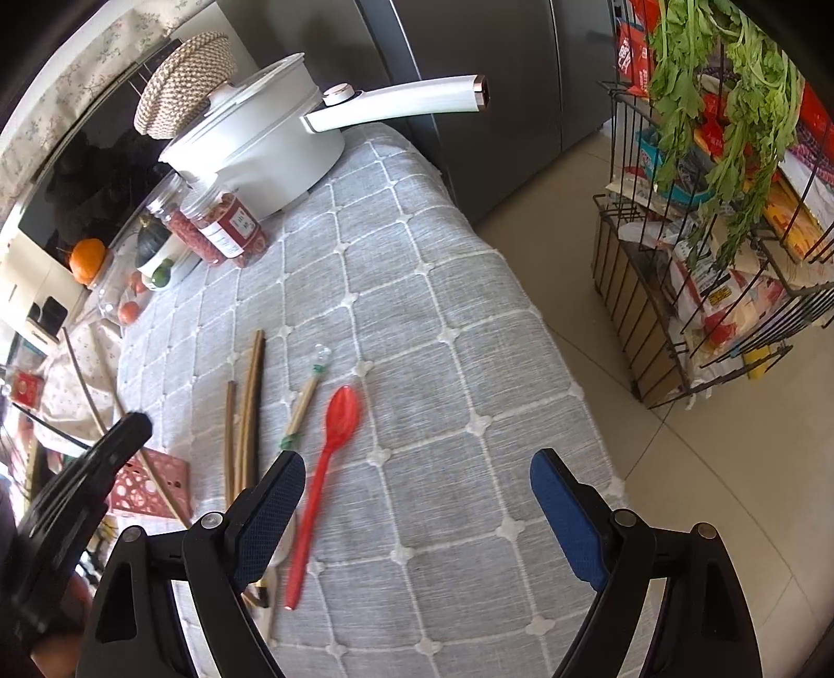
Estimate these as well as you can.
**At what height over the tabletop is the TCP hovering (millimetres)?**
About 75 millimeters.

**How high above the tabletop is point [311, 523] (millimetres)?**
About 0 millimeters.

